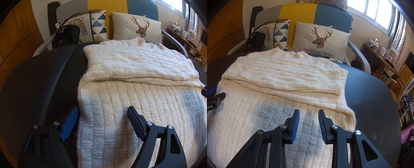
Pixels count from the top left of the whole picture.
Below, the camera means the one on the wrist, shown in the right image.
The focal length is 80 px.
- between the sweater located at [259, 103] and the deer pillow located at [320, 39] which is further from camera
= deer pillow
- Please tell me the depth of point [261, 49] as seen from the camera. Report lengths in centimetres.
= 59.5
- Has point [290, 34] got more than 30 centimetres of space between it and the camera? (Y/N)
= Y
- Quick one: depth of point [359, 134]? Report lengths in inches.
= 2.4
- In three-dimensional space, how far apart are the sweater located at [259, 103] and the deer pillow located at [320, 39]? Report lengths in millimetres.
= 652
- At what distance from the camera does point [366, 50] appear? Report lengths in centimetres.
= 88.4
